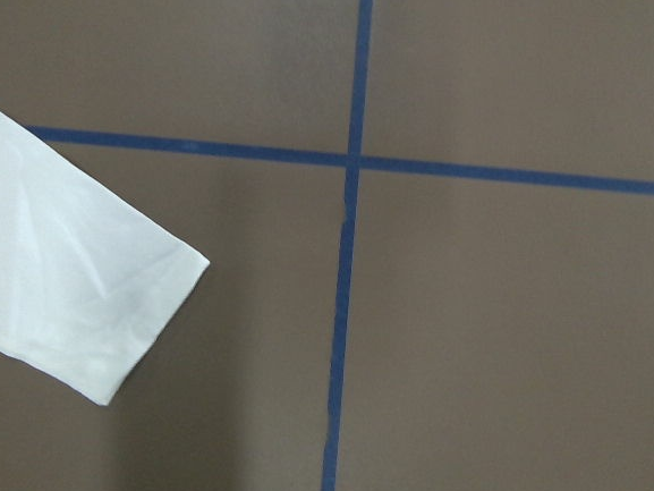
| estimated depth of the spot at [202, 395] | 14.7 inches. |
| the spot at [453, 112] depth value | 15.6 inches. |
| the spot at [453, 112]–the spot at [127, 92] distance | 9.6 inches. |
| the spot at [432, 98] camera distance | 15.6 inches. |
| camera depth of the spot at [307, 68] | 15.4 inches. |
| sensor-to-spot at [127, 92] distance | 15.1 inches. |
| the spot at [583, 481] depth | 15.1 inches. |
